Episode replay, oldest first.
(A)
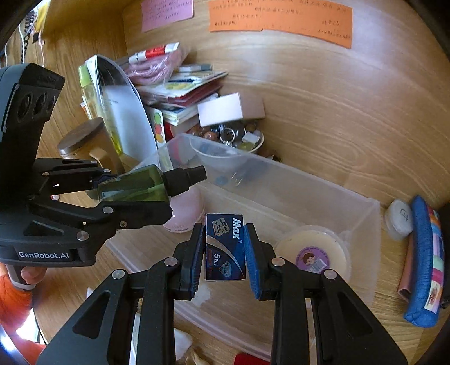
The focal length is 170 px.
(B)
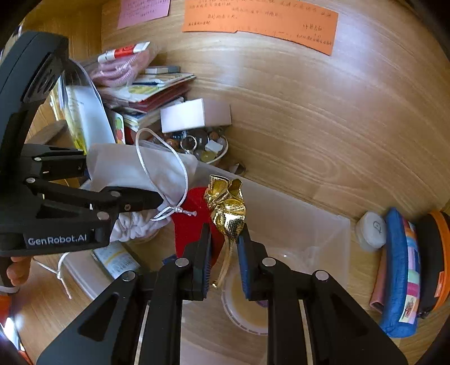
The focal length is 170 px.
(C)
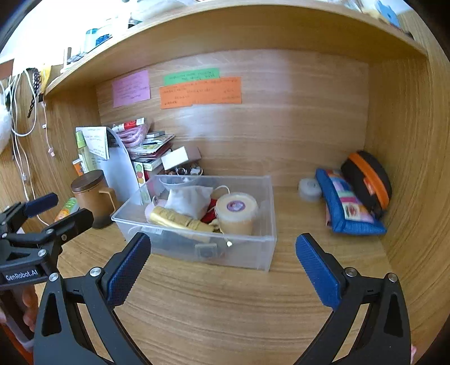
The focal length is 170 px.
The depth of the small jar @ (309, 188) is 0.37 m.
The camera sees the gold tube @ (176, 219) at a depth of 0.26 m.
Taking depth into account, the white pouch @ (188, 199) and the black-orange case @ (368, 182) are 0.33 m apart.
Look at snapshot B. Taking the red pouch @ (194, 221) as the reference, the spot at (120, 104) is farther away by 0.04 m.
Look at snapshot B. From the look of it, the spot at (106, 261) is 0.12 m from the camera.
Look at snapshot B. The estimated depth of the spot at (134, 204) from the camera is 0.11 m.
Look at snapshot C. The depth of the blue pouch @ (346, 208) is 0.25 m.
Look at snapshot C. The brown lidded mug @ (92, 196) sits 0.29 m from the camera.
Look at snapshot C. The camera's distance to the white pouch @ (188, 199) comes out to 0.29 m.
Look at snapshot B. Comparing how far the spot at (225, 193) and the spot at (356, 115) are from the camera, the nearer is the spot at (225, 193).
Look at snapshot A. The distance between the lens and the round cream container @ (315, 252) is 0.11 m.
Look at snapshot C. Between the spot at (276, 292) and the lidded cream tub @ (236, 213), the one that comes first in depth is the spot at (276, 292).
